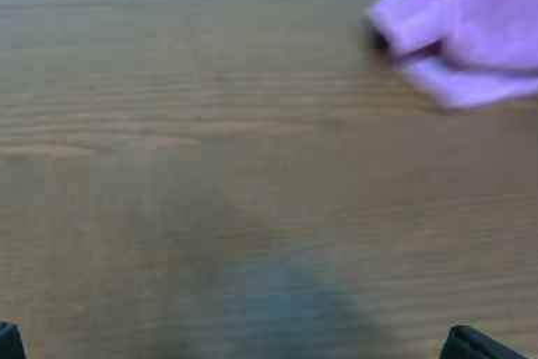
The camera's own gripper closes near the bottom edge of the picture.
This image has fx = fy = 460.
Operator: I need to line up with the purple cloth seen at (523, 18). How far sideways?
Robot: 8.6 in to the right
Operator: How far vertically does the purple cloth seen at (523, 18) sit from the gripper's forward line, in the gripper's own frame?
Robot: 1.5 in up
